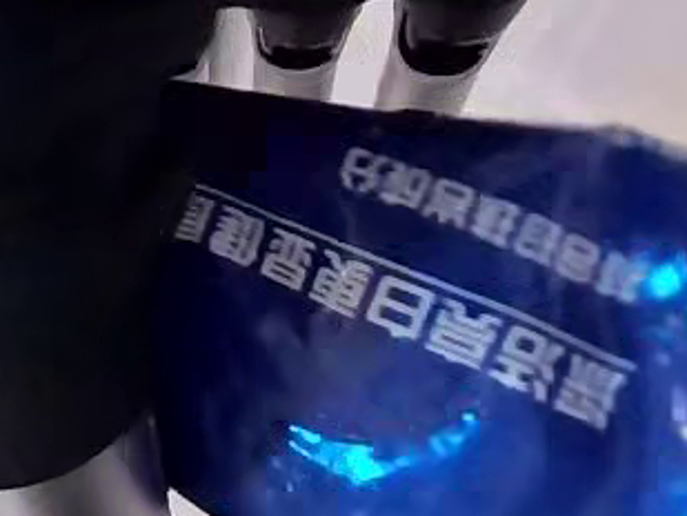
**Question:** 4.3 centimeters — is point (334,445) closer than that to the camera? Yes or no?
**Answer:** no

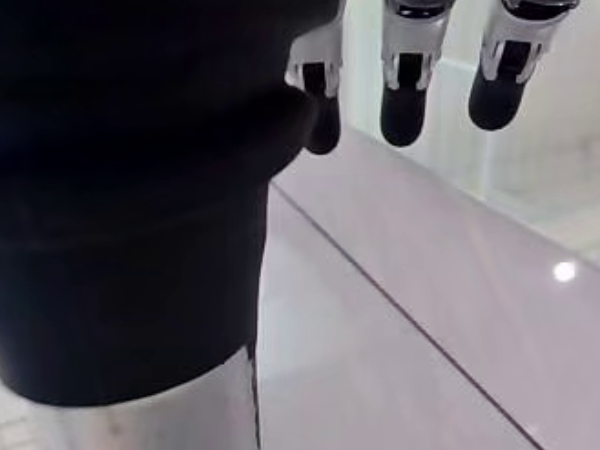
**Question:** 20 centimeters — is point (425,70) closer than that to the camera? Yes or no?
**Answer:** yes

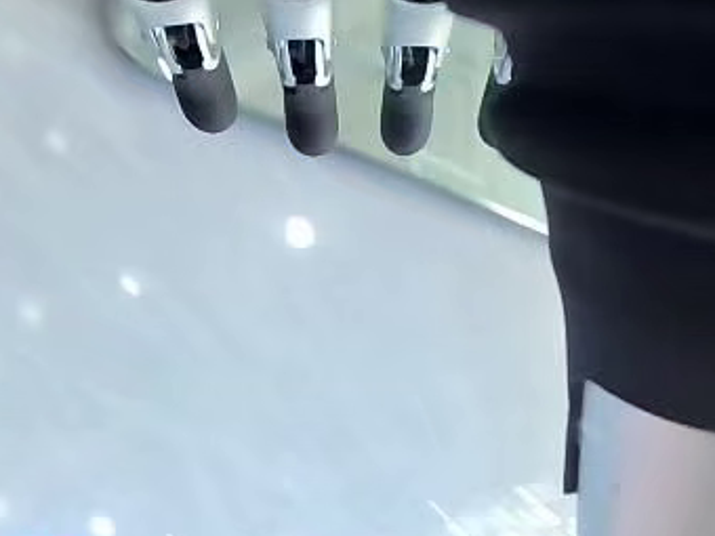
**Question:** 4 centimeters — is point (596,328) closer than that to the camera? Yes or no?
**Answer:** no

